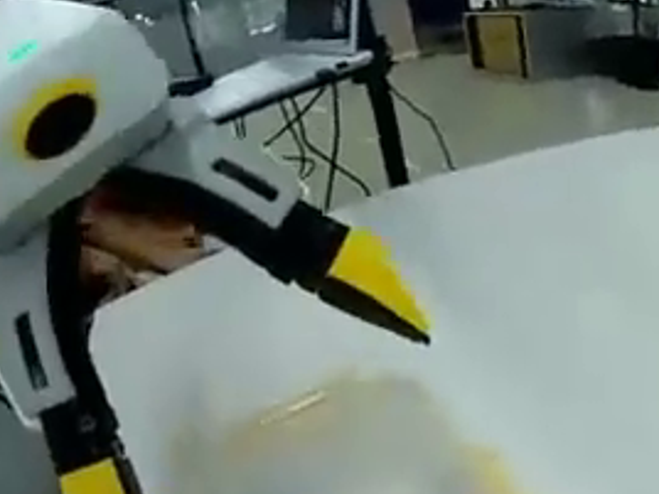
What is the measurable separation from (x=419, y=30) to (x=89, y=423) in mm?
6457

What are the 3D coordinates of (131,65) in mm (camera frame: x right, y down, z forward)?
(-58, -56, 138)

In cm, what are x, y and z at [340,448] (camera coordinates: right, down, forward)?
(0.5, 11.2, 27.4)

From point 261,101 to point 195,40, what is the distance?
5577mm

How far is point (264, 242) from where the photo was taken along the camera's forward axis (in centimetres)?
18.5

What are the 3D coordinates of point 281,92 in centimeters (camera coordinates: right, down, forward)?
(-6.0, -18.7, 60.1)

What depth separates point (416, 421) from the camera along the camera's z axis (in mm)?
278

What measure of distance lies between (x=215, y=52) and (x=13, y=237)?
6.002 metres

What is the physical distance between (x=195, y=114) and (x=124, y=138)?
0.125 feet

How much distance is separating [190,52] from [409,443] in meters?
6.028

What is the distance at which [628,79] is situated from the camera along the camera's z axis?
13.557ft

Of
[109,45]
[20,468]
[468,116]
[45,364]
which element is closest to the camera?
[109,45]

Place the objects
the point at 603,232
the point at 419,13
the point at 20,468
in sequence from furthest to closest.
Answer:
1. the point at 419,13
2. the point at 603,232
3. the point at 20,468

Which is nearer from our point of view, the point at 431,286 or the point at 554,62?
the point at 431,286

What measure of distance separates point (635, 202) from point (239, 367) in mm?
406

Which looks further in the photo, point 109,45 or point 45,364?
point 45,364

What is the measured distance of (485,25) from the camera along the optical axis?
15.638 feet

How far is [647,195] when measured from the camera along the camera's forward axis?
0.468 meters

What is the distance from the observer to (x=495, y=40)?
4716mm

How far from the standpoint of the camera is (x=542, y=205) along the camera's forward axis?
0.487 m

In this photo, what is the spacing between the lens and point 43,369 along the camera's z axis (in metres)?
0.154

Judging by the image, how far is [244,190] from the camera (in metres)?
0.186

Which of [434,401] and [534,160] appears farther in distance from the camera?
[534,160]
